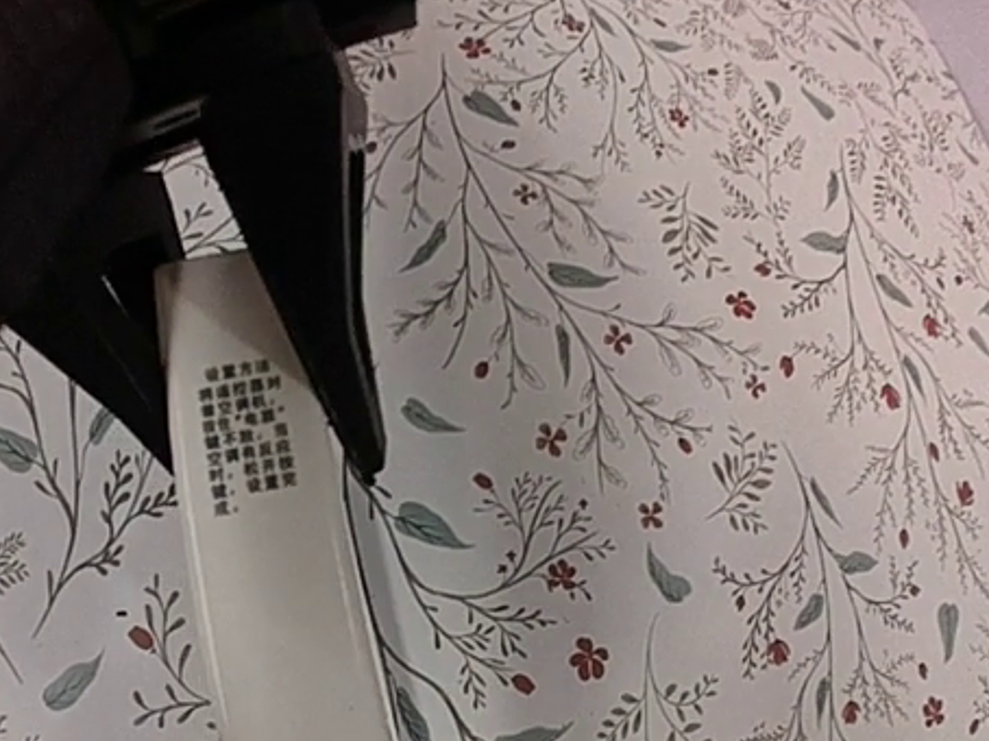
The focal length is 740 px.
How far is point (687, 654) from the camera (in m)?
0.292
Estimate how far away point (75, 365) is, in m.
0.119
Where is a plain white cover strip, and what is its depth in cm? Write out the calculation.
Position in the image: (308, 737)
Opposite edges: (206, 637), (364, 606)
Apparent size = √((364 - 206)² + (637 - 606)²) = 161 px
Real size ≈ 2.7 cm
Distance from the camera = focal length × real size / apparent size = 740 × 2.7 / 161 = 12.4 cm
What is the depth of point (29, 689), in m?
0.244
